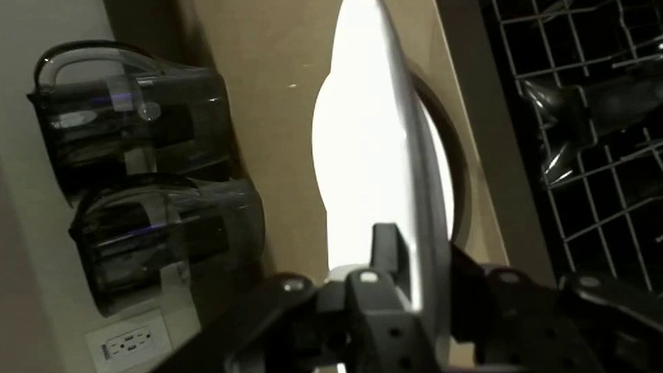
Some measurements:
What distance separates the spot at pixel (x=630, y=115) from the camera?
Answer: 0.530 metres.
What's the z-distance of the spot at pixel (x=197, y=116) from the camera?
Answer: 0.766 metres.
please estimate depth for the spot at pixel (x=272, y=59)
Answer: 0.601 metres.
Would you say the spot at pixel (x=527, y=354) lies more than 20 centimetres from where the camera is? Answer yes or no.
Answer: No.
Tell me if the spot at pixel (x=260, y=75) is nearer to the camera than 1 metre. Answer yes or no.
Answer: Yes.
